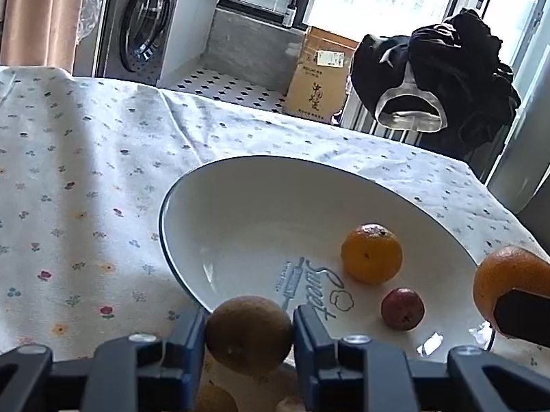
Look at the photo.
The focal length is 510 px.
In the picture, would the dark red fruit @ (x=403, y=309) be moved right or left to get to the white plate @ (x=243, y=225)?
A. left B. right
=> A. left
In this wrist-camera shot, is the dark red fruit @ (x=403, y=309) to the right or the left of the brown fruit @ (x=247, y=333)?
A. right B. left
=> A. right
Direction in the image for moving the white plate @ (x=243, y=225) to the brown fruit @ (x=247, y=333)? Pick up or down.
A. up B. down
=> B. down
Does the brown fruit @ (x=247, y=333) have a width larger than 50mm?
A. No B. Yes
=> A. No
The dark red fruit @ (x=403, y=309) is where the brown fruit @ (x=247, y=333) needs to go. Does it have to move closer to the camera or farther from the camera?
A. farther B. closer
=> A. farther
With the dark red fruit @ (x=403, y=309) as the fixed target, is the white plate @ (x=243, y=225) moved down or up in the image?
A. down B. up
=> A. down
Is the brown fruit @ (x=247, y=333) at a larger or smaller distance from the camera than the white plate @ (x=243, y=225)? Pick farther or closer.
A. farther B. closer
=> B. closer
